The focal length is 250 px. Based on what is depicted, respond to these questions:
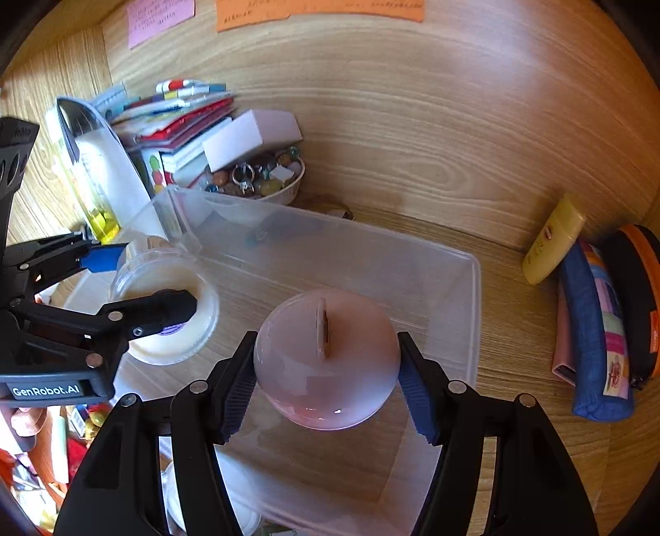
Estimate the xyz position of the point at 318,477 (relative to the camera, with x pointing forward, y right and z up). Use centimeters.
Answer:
(12.5, -0.5, -13.0)

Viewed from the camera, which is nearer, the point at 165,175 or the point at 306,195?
the point at 165,175

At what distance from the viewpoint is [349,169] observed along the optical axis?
258 millimetres

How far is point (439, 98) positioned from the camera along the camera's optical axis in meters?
0.168

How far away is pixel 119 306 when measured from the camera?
8.6 centimetres

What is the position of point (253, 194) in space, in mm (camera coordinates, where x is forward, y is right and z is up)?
(214, -65, 71)

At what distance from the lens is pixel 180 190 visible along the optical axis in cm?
18.9

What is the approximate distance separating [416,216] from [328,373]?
9.35 inches

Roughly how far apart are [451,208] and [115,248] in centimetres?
30.9

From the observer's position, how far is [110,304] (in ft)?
0.277

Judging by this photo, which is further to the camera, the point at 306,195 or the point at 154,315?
the point at 306,195

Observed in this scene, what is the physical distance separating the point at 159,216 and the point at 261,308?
0.411 feet

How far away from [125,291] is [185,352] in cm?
5.9

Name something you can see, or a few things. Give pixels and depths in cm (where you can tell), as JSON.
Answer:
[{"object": "yellow tube", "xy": [553, 243]}, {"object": "pink round container", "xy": [325, 358], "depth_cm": 8.1}, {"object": "blue fabric pencil case", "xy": [594, 330]}]

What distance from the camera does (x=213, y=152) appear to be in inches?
8.11

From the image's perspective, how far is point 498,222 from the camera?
231 millimetres

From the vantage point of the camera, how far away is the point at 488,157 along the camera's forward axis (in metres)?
0.187

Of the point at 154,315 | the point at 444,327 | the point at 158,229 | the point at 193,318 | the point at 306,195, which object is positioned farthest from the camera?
the point at 306,195
